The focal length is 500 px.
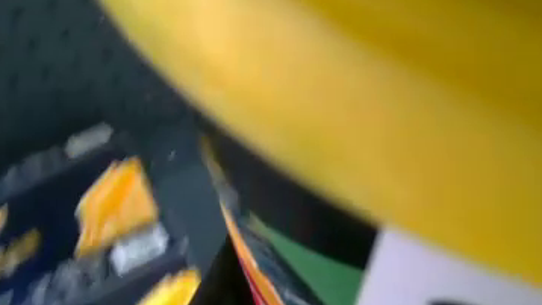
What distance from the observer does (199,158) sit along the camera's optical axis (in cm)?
52.9

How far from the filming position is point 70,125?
0.455 meters

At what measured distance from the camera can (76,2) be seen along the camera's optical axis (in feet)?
1.343

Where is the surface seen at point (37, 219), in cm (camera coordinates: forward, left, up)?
(37.6, 16.4, -4.8)

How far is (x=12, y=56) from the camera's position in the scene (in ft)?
1.334

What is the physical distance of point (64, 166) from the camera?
38.0 centimetres

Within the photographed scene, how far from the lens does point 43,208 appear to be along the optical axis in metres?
0.377

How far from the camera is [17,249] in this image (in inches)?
14.70

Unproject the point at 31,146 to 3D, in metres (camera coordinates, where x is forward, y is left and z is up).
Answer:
(0.445, 0.197, 0.004)

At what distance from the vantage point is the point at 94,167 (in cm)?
39.4

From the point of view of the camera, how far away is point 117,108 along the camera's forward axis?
47.0cm

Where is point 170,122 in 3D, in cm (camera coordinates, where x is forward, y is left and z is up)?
(50.3, 9.5, 2.8)
